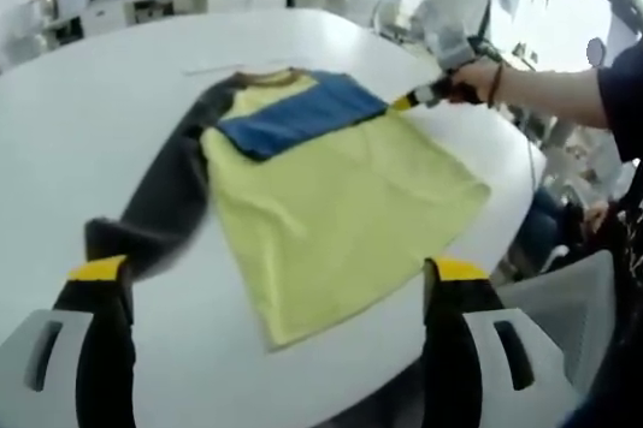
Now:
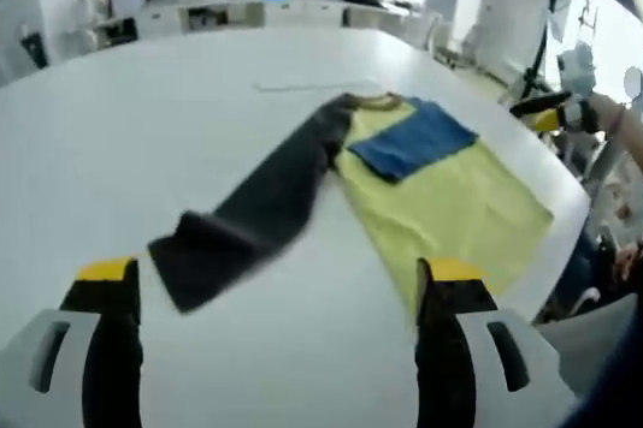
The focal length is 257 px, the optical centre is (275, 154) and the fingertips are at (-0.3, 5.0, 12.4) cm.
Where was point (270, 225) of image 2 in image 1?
[172, 214]
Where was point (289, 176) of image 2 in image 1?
[177, 163]
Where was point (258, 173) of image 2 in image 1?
[155, 165]
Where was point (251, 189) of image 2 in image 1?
[149, 183]
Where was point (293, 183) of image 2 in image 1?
[181, 170]
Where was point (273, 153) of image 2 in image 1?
[168, 140]
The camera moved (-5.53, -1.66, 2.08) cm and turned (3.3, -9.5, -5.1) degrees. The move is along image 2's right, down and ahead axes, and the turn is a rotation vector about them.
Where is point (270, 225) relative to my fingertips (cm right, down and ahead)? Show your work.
Match in image 1: (172, 214)
Lens distortion: too large to triangulate
Estimated depth ≈ 25.5 cm
Right of the camera ≈ -0.6 cm
Down from the camera ≈ 7.2 cm
From the fingertips = (right, down, depth) − fingertips = (-0.6, 7.2, 25.5) − (-0.3, 5.0, 12.4) = (-0.3, 2.2, 13.1) cm
Would the fingertips close on that exact spot? no
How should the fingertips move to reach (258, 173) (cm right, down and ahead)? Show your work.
Match in image 1: (155, 165)
Lens distortion: too large to triangulate
Estimated depth ≈ 30.9 cm
Right of the camera = (x − centre x) × depth ÷ focal length = (258 − 275) × 30.9 ÷ 257 = -2.0 cm
Down from the camera = (y − centre y) × depth ÷ focal length = (173 − 154) × 30.9 ÷ 257 = 2.3 cm
From the fingertips = (right, down, depth) − fingertips = (-2.0, 2.3, 30.9) − (-0.3, 5.0, 12.4) = (-1.7, -2.7, 18.5) cm
Would the fingertips close on that exact spot? no
